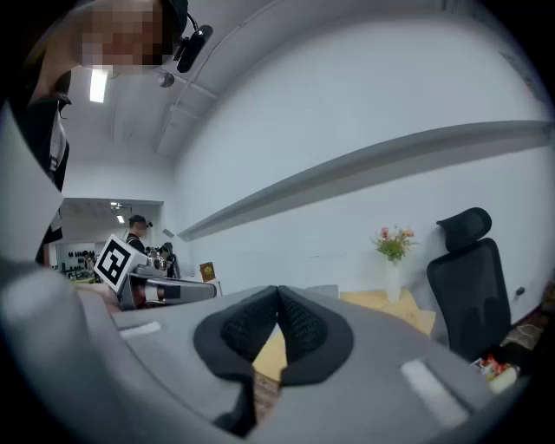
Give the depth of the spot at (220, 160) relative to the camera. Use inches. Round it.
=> About 47 in from the camera.
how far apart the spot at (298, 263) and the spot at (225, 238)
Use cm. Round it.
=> That's roughly 87 cm.
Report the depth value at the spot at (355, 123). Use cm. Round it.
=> Roughly 54 cm from the viewpoint.
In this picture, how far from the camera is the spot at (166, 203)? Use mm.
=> I'd say 2003 mm.
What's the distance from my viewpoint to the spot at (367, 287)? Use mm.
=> The spot at (367, 287) sits about 660 mm away.
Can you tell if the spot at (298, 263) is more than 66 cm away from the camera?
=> yes
